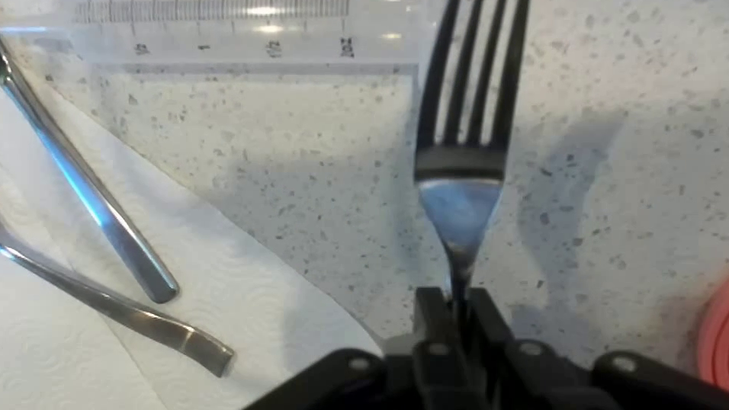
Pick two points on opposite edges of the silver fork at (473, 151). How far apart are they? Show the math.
Actual size ≈ 2.5 cm
Endpoints: (416, 143), (506, 156)
Size in pixels = √((506 − 416)² + (156 − 143)²) = 91 px
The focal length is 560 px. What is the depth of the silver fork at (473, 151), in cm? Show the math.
Distance = focal length × actual size / size in pixels = 560 × 2.5 / 91 = 15.4 cm
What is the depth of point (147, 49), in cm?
23.2
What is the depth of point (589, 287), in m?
0.23
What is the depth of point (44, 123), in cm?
24.9
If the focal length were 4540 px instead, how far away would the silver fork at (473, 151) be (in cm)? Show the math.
Distance = focal length × actual size / size in pixels = 4540 × 2.5 / 91 = 124.7 cm
